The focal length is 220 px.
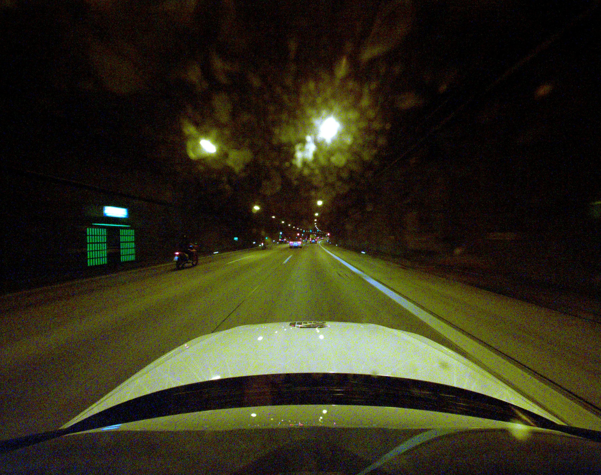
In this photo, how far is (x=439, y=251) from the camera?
396 inches

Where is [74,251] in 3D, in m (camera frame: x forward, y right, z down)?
(9.81, -10.06, 0.66)

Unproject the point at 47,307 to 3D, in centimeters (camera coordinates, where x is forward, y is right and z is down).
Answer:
(519, -593, 163)

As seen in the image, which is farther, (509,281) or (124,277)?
(124,277)

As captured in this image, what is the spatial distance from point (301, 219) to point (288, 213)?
1209 centimetres

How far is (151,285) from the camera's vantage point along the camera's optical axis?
298 inches

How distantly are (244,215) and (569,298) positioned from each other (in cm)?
3082

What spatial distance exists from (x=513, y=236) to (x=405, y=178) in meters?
7.52

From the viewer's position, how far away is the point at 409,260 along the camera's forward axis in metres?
12.7

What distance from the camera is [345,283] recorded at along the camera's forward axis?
7.32 meters

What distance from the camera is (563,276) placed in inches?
205

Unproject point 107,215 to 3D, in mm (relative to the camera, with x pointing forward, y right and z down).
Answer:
(11521, -10086, -1048)

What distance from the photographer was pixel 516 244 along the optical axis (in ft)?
20.9

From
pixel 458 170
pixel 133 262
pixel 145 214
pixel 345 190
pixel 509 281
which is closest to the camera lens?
pixel 509 281

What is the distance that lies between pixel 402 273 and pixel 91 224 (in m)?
14.3

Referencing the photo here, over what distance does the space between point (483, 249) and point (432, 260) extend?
10.8 feet

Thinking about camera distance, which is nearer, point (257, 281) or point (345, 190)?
point (257, 281)

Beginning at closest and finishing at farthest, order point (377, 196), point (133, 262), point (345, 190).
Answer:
point (133, 262), point (377, 196), point (345, 190)

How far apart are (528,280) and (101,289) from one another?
40.7 ft

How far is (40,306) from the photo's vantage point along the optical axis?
5.30 meters

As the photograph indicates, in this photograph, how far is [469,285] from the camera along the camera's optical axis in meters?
6.76

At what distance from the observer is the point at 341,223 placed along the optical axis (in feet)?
133

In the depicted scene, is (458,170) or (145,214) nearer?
(458,170)
